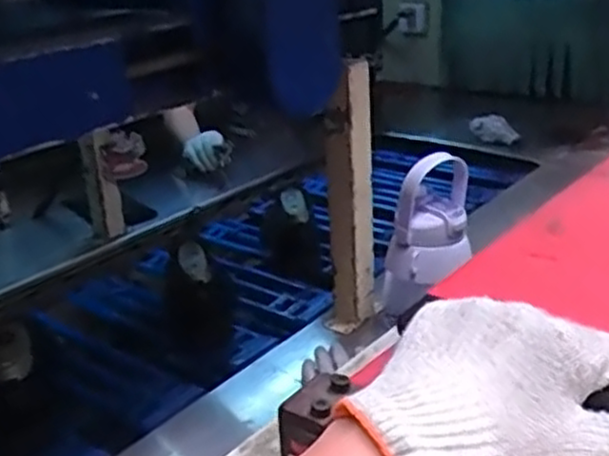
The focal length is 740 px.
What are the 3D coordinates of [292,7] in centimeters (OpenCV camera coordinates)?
(-1.3, -23.6, 78.4)

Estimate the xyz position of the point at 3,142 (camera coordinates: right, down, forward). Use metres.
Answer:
(-0.290, -0.082, 0.702)

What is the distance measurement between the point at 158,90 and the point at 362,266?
0.370m

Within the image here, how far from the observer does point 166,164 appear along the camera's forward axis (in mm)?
1426

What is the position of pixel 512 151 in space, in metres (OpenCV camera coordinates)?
(0.454, -0.167, 1.620)

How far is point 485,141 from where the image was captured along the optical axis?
1.611 meters

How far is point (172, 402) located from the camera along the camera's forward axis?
84.3 centimetres

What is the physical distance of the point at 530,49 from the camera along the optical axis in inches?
80.08

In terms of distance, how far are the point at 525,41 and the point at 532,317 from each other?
185.6 cm

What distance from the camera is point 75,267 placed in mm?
1214

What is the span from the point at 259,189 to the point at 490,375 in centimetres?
116.4

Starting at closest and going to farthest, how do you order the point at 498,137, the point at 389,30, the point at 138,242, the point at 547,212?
the point at 547,212 < the point at 138,242 < the point at 498,137 < the point at 389,30

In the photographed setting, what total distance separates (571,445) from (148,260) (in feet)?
3.344

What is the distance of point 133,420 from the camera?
0.831m

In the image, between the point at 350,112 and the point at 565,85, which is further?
the point at 565,85

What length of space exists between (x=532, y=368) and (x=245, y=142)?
4.663ft

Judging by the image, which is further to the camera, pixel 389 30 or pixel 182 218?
pixel 389 30

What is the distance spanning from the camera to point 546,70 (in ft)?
6.650

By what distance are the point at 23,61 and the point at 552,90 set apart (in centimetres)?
176.6

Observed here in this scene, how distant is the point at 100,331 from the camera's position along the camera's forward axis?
1081mm

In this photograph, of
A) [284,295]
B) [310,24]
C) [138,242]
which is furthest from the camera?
[138,242]

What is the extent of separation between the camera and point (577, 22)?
192.7cm

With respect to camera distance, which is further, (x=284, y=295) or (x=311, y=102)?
(x=284, y=295)
